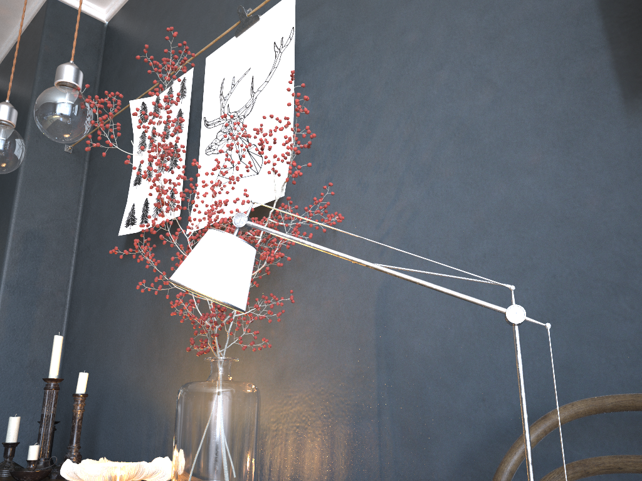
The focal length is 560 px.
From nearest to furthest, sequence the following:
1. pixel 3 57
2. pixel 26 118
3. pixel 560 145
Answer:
pixel 560 145
pixel 26 118
pixel 3 57

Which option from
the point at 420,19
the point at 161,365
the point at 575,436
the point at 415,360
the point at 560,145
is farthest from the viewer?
the point at 161,365

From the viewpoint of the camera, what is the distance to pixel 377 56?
4.70ft

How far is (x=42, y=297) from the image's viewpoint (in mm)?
2513

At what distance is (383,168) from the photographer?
4.38 ft

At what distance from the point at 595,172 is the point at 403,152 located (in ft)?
1.46

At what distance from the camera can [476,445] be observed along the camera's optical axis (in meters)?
1.02

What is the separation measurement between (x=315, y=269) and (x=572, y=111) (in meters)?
0.70

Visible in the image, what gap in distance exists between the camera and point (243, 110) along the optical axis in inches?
65.4

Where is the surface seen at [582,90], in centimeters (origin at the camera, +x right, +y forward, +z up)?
(48, 102, 29)

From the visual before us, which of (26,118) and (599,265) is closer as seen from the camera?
(599,265)

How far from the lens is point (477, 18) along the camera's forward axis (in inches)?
48.2

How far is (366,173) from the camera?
54.0 inches

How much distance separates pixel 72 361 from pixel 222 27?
60.7 inches

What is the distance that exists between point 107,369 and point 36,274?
2.20 ft

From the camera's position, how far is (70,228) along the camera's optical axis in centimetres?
267

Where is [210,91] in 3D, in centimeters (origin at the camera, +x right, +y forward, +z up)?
(-37, 183, 52)

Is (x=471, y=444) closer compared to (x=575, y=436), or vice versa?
(x=575, y=436)

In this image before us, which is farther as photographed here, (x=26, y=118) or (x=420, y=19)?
(x=26, y=118)

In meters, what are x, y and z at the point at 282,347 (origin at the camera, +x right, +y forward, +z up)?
(-0.10, 1.46, -0.26)

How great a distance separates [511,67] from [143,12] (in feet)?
6.95

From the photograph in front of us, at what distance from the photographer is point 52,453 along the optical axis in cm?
237

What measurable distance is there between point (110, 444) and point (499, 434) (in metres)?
1.55
